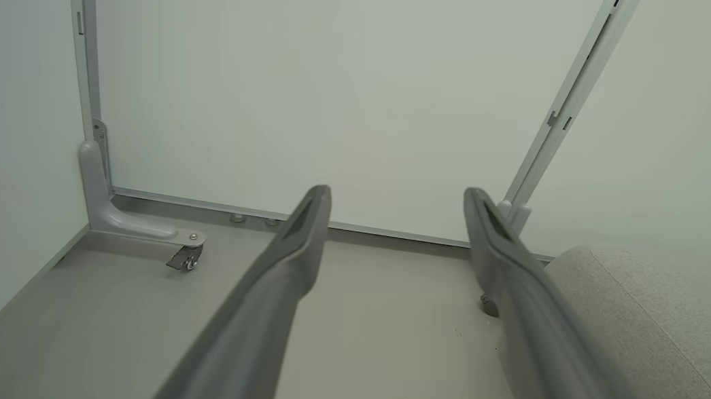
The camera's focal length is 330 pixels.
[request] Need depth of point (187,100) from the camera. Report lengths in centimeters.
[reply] about 73.6cm
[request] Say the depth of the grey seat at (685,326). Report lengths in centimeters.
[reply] about 40.7cm
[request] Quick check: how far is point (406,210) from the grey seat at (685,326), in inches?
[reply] about 23.7in
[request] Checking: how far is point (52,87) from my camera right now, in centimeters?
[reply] about 54.4cm
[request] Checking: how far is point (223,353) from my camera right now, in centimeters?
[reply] about 6.2cm
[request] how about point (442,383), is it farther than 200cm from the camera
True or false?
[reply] false
